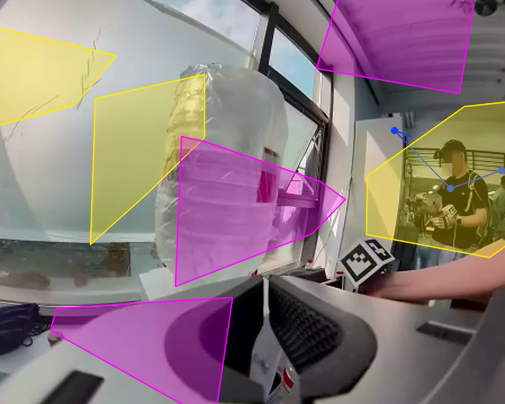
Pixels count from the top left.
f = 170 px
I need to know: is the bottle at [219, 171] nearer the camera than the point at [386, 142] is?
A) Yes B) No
A
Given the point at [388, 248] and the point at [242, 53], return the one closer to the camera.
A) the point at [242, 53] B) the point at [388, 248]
A
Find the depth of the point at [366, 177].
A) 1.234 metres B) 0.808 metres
A
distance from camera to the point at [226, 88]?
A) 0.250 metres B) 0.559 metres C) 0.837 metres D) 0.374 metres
A
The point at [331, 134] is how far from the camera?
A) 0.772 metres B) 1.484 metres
B
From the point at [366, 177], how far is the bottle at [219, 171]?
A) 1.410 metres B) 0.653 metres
A
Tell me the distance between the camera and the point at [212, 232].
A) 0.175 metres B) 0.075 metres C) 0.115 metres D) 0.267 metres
D
